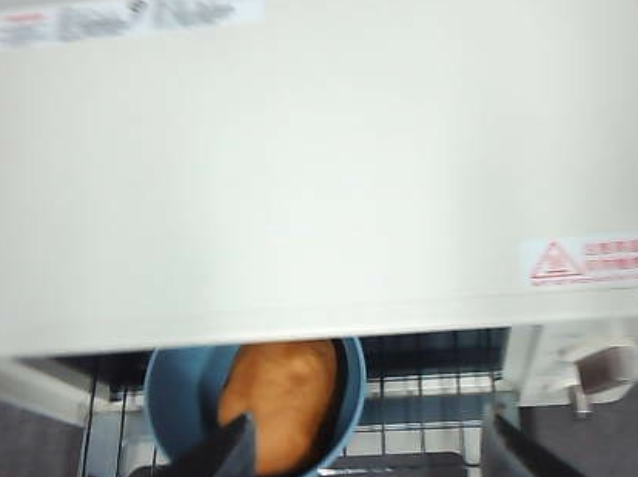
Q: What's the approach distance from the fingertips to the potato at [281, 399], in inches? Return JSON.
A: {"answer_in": 8.0}
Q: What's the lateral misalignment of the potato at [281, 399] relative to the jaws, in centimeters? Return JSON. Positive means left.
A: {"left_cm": 4.9}
